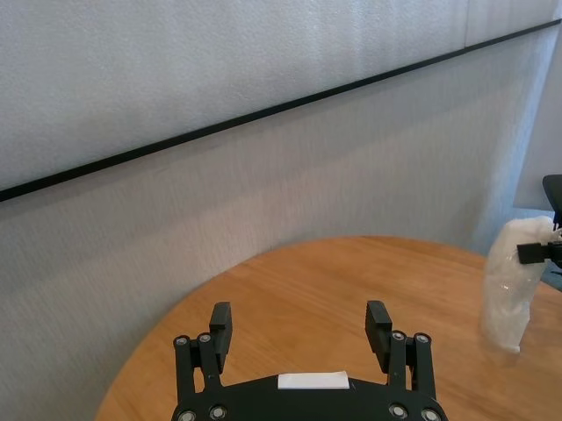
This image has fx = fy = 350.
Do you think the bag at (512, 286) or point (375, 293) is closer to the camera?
The bag at (512, 286) is closest.

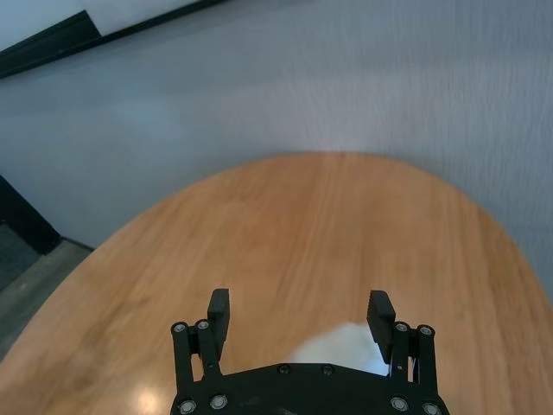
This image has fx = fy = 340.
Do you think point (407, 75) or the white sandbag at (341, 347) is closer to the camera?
The white sandbag at (341, 347) is closest.

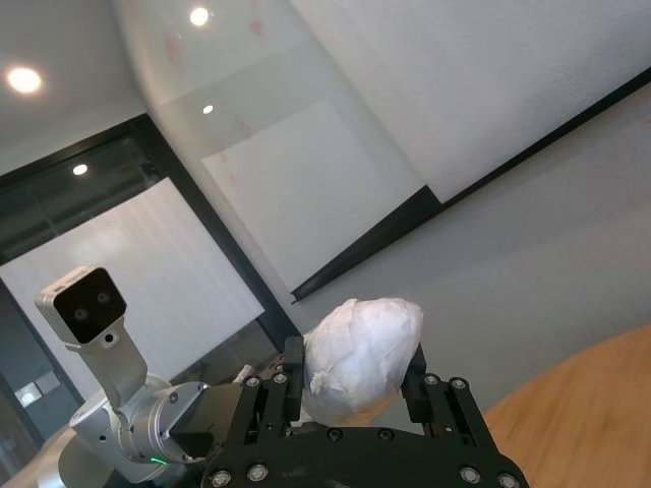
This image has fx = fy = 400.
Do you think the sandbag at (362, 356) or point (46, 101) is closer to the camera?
The sandbag at (362, 356) is closest.

